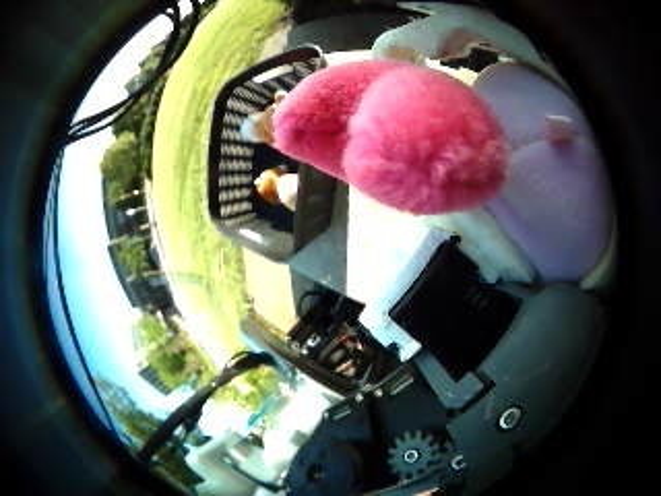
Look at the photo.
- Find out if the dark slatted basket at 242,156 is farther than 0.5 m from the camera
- No.
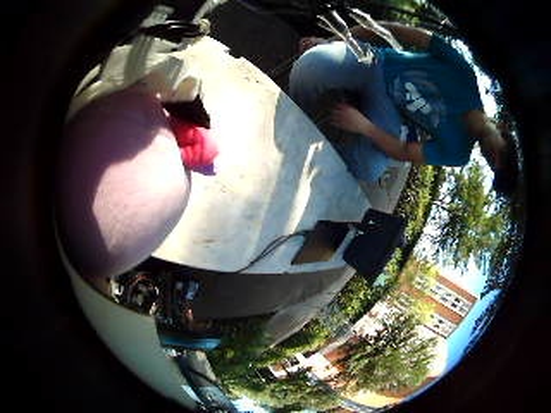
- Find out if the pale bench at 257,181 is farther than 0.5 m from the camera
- No.
